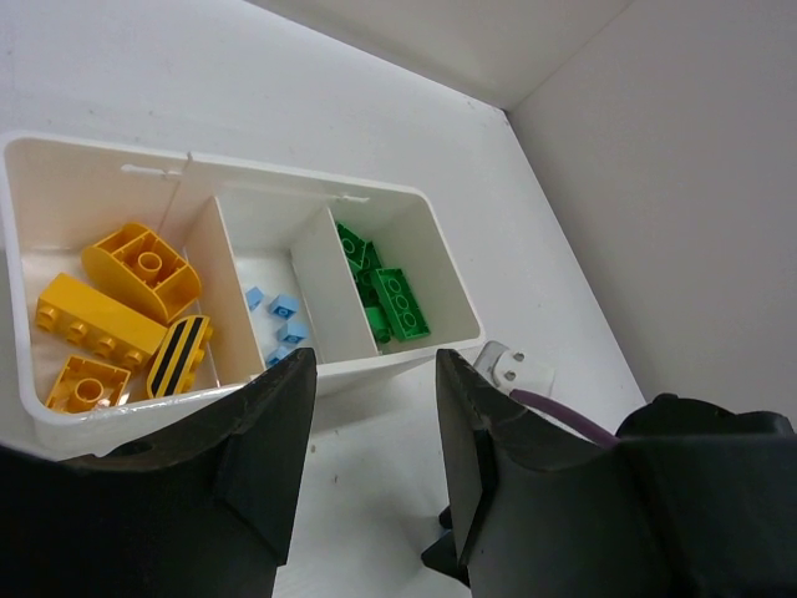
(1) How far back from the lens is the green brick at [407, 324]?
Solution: Close to 39.4 cm.
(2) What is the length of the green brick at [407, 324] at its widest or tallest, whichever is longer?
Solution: Estimated 6.3 cm.
